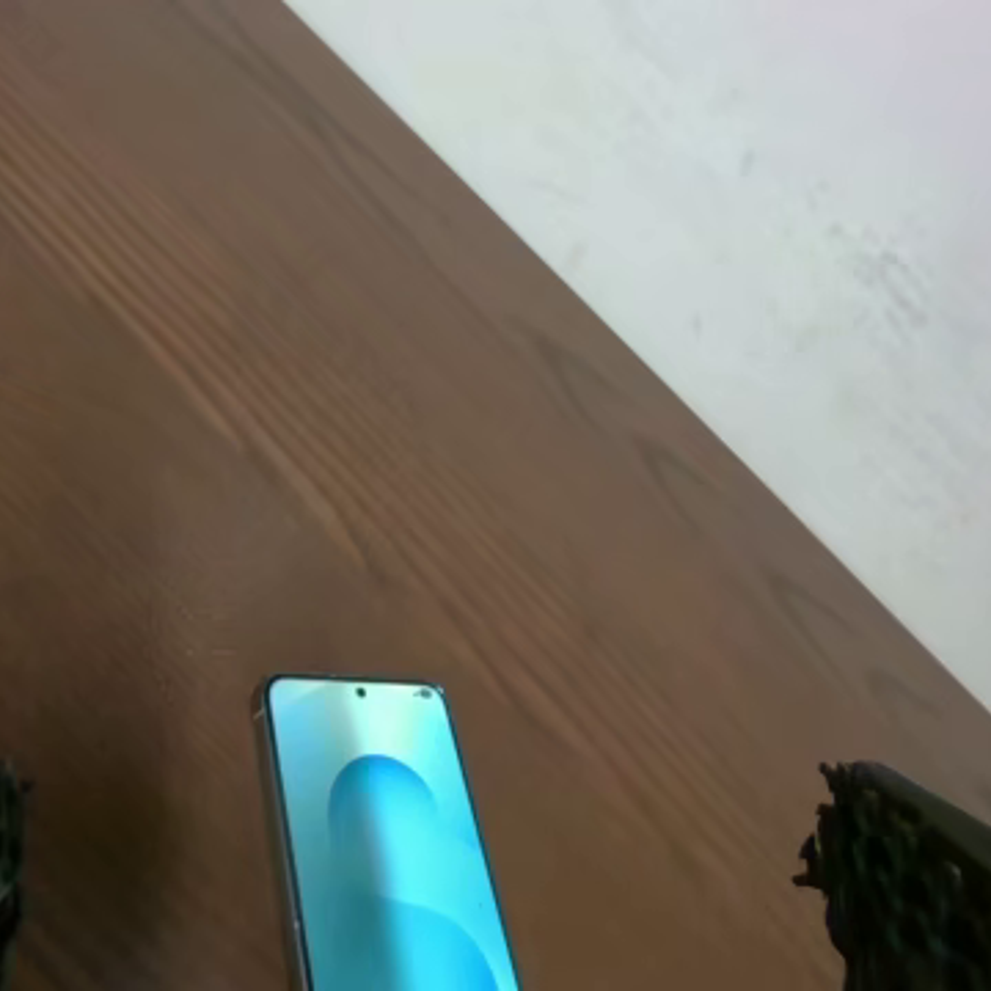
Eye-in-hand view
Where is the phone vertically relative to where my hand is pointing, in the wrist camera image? 13.1 cm down
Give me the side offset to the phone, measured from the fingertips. 0.9 cm left
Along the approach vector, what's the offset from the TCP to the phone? ~10.5 cm
